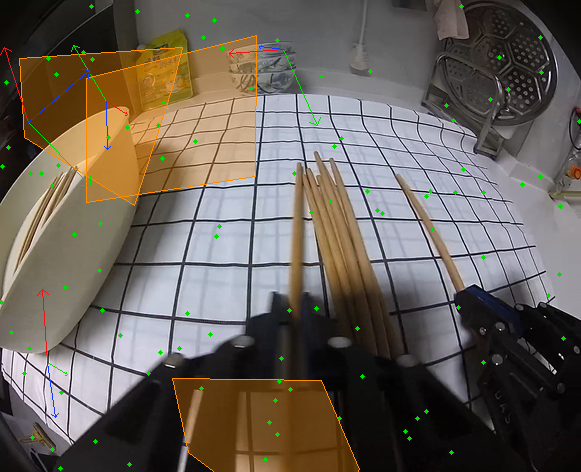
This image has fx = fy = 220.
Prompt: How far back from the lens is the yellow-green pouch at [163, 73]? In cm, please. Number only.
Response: 30.8

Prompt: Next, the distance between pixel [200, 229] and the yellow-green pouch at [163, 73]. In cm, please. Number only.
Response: 42.8

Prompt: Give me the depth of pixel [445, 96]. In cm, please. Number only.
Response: 36.4

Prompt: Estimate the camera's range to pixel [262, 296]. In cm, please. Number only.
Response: 13.3

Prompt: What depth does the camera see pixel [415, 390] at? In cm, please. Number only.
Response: 5.0

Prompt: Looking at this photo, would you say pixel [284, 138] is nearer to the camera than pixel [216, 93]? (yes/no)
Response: Yes.

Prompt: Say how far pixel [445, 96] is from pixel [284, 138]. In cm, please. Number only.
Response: 48.3

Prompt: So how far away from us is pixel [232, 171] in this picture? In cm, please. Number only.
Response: 20.2

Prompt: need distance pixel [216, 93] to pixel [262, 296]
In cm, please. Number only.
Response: 44.4

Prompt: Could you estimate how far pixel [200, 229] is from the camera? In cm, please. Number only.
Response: 16.0

